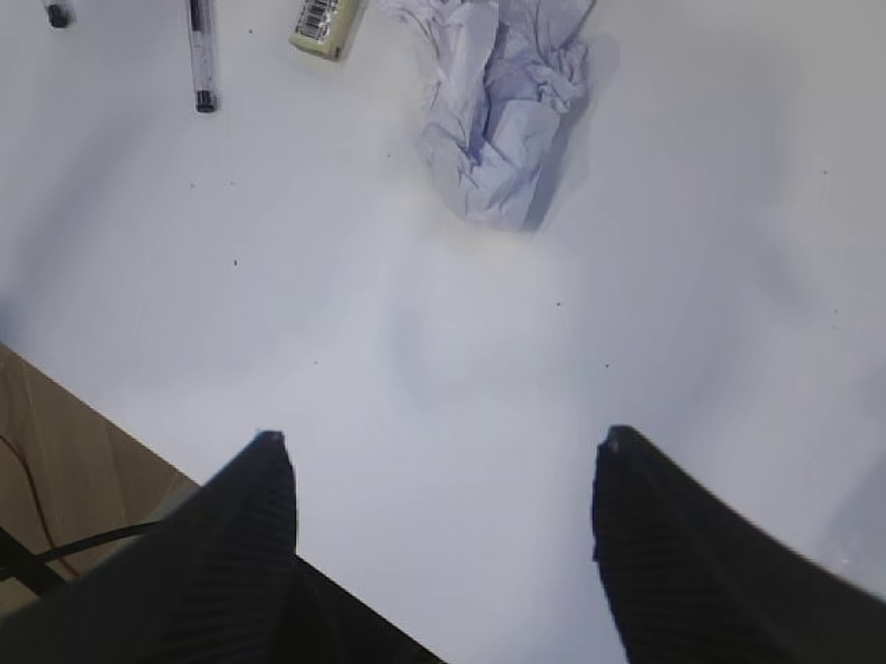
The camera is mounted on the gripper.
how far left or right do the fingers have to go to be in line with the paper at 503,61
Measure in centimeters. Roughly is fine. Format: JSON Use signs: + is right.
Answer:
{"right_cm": 3}
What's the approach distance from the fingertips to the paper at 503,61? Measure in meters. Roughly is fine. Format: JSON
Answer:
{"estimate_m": 0.19}
